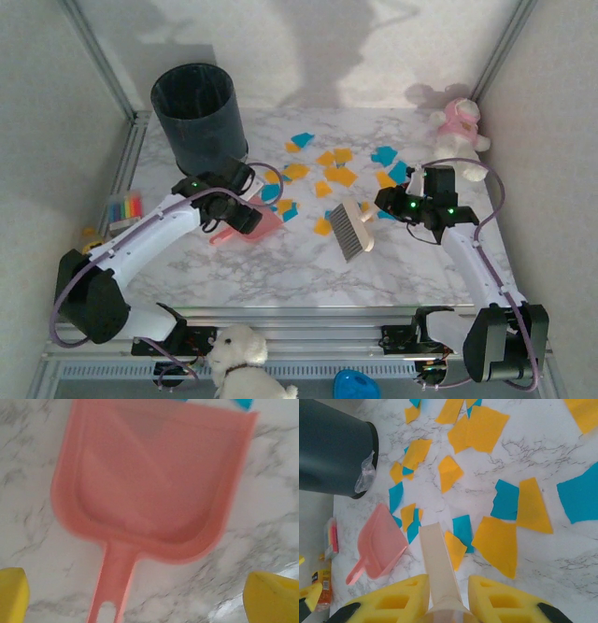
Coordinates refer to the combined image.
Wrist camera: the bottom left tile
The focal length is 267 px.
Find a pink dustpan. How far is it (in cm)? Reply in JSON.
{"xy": [151, 475], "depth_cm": 22.5}
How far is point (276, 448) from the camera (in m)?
0.205
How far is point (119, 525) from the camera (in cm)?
23.5
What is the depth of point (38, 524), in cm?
25.0
